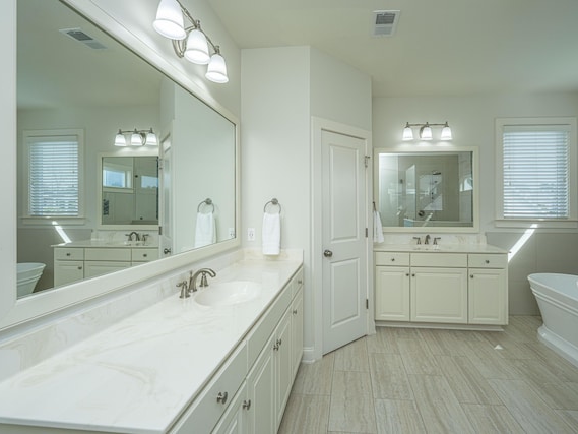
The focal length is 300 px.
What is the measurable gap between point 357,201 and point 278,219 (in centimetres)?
94

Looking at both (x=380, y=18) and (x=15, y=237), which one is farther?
(x=380, y=18)

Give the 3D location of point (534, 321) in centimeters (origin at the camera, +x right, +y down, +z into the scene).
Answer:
(291, 124, 361)

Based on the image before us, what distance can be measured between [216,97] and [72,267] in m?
1.61

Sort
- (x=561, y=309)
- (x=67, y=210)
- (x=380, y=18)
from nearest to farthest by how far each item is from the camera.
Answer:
1. (x=67, y=210)
2. (x=380, y=18)
3. (x=561, y=309)

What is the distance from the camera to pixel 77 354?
3.15 feet

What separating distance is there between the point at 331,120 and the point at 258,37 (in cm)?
94

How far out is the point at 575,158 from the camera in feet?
12.4

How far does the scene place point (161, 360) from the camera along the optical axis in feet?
2.97

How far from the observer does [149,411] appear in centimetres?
68

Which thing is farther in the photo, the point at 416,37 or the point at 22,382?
the point at 416,37

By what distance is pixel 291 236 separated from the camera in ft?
8.93

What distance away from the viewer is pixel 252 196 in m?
2.76

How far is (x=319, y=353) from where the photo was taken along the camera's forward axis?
107 inches

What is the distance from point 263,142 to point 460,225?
2.71m

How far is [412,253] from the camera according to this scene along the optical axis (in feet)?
11.1

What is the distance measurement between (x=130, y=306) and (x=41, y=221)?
522 millimetres

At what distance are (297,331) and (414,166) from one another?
2.63 meters

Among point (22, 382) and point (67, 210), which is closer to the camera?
point (22, 382)

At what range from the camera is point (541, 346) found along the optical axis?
300 centimetres

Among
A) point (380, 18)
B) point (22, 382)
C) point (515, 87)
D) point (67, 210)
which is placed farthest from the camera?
point (515, 87)

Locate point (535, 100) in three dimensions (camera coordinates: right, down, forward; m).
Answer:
(3.07, -1.45, 3.80)

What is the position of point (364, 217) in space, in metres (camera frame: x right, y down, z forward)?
(0.79, 0.00, 3.20)
